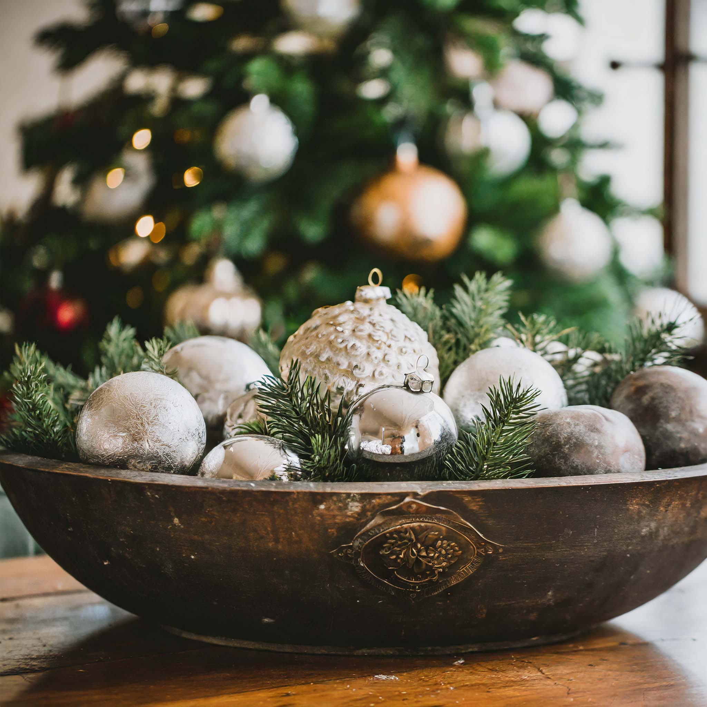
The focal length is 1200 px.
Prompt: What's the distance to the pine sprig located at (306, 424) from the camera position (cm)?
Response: 62.0 cm.

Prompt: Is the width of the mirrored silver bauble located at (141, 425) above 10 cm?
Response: No.

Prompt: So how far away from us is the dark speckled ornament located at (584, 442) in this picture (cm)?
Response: 61.3 cm.

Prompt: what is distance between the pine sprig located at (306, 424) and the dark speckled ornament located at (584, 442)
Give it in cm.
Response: 14.3 cm.

